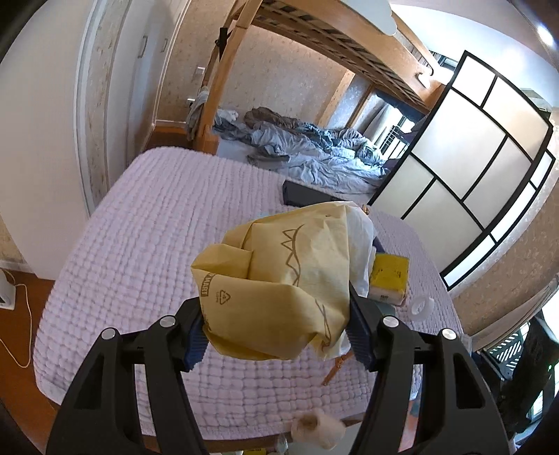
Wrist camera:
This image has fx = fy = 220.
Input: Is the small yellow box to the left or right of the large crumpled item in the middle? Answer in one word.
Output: Right
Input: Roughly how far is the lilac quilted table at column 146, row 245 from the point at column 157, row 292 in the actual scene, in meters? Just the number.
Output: 0.061
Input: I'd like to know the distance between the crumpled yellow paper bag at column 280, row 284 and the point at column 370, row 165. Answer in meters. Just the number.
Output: 2.467
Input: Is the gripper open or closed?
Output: The gripper is open, with its fingers spread apart.
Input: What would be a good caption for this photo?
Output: A robot gripper's black fingers reach over a quilted table with a crumpled pale yellow bag, in a room with a wooden bunk bed.
